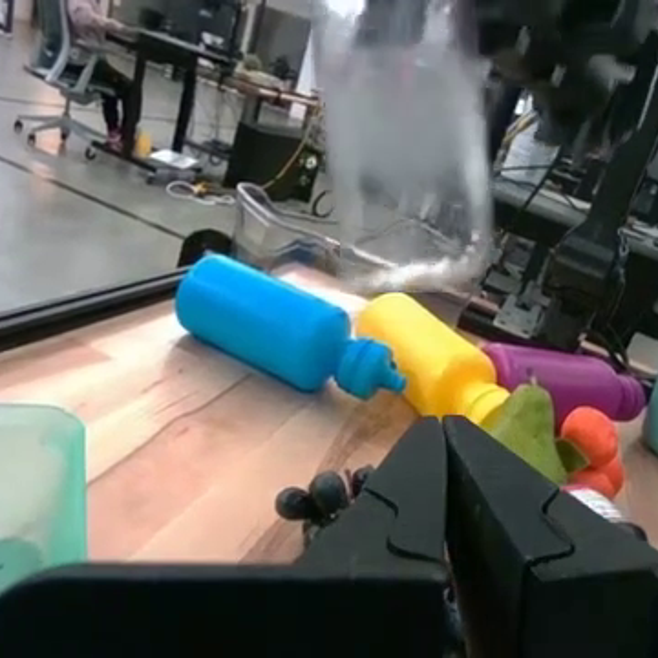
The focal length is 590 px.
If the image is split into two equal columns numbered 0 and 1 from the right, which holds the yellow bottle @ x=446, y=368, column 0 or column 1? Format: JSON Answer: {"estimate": "column 0"}
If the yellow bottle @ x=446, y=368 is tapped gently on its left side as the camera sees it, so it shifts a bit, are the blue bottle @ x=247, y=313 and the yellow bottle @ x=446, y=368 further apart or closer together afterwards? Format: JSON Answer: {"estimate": "further apart"}
